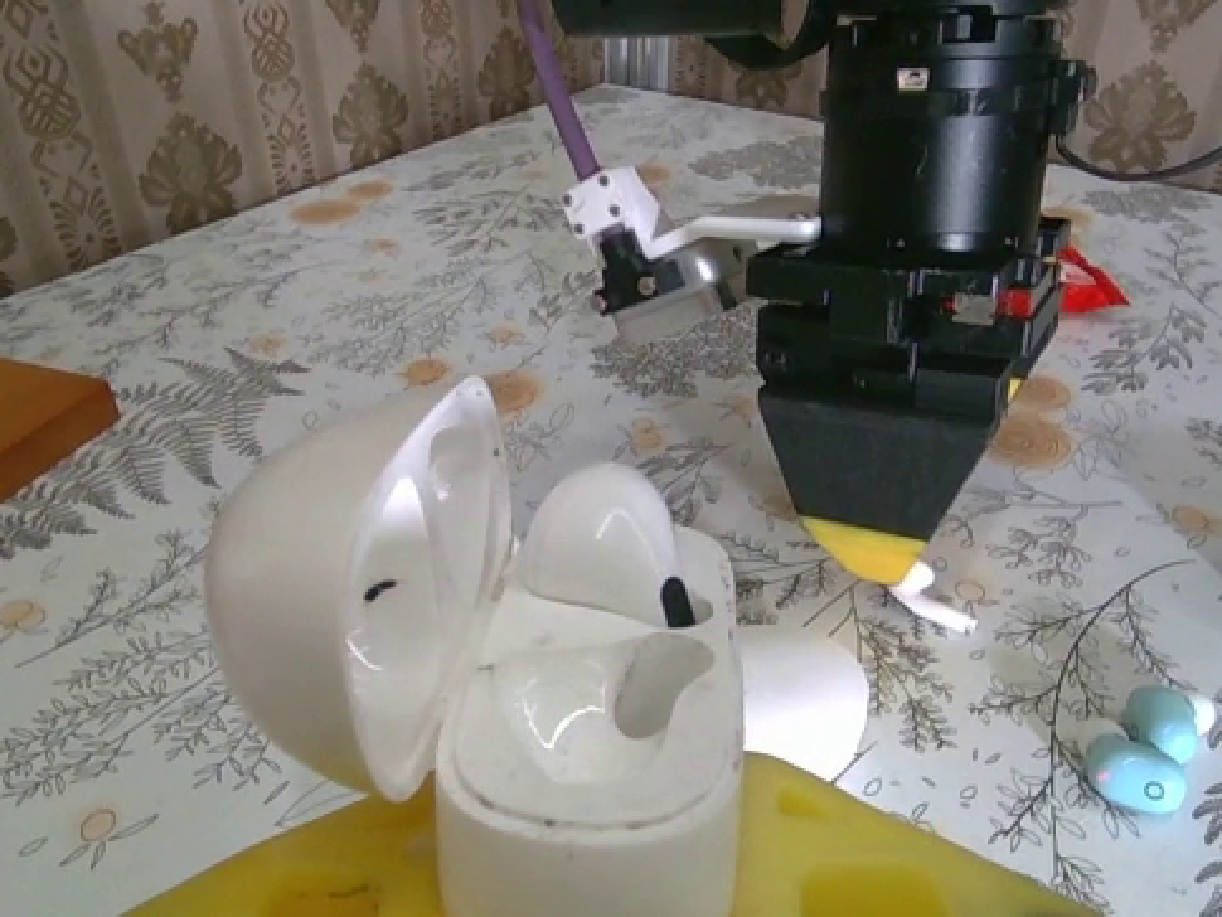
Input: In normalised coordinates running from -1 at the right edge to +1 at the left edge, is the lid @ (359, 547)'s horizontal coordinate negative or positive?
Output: Positive.
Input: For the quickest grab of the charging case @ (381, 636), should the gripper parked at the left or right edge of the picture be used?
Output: Left.
